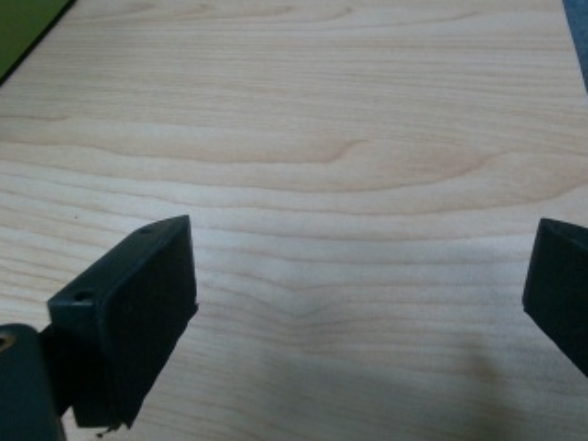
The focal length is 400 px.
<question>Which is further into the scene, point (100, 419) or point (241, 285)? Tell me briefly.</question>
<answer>Point (241, 285), by depth.</answer>
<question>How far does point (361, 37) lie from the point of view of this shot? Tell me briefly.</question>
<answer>19.6 cm or so.</answer>
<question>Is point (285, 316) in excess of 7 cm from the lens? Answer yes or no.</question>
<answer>yes</answer>
